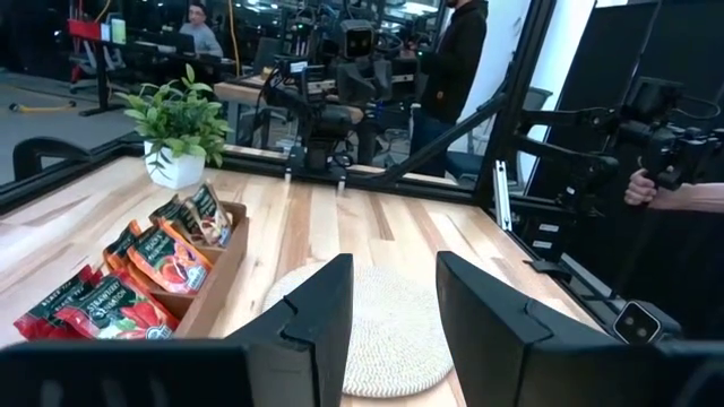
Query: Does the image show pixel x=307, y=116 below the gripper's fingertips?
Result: no
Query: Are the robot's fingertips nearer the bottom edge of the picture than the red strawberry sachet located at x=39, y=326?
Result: no
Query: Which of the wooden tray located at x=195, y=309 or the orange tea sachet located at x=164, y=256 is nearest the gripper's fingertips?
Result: wooden tray
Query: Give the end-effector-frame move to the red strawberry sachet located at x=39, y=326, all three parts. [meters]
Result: left 0.204, down 0.085 and forward 0.081
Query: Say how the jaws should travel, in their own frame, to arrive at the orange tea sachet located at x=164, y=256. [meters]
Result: left 0.182, down 0.091 and forward 0.183
